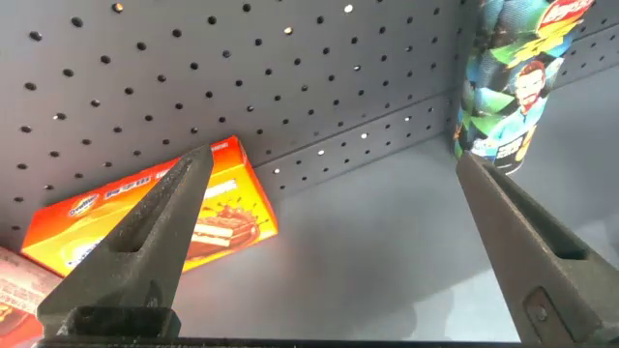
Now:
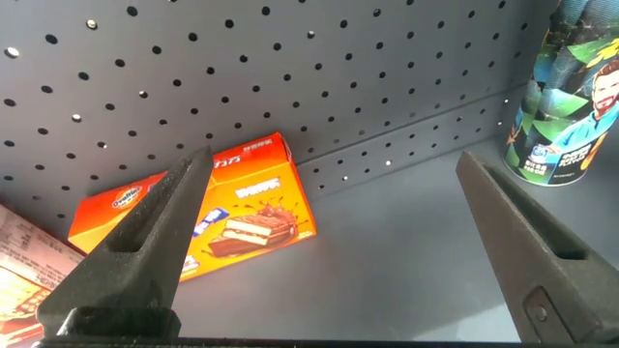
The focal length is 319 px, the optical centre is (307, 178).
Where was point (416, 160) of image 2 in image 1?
[372, 158]
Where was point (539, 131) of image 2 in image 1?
[476, 127]
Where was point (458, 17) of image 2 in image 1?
[398, 23]
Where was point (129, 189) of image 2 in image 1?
[85, 198]
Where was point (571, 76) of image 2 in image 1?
[496, 76]
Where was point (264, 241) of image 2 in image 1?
[226, 242]
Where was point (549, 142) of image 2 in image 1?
[486, 136]
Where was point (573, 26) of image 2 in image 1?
[491, 32]
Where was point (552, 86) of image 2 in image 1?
[482, 85]
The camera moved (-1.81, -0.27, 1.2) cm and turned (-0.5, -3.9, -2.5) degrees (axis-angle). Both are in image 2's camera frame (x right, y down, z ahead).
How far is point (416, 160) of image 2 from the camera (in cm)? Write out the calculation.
Same point in image 1: (372, 158)
Lens distortion: small
Corrected for the turn = (372, 158) rotated by (0.5, 3.9, 2.5) degrees = (396, 158)
Parallax in x = 396 − 416 = -20 px
Pixels from centre = 396 − 307 = 89 px
Depth = (focal length × move right − pixels from centre × move ahead) / parallax = (319 × (-1.81) − 89 × 1.2) / (-20) = (-577.39 − 106.8) / (-20) = -684.19 / (-20) = 34.2 cm
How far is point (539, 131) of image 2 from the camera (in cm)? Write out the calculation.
Same point in image 1: (476, 127)
Lens distortion: small
Corrected for the turn = (476, 127) rotated by (0.5, 3.9, 2.5) degrees = (507, 130)
Parallax in x = 507 − 539 = -32 px
Pixels from centre = 507 − 307 = 200 px
Depth = (focal length × move right − pixels from centre × move ahead) / parallax = (319 × (-1.81) − 200 × 1.2) / (-32) = (-577.39 − 240) / (-32) = -817.39 / (-32) = 25.5 cm
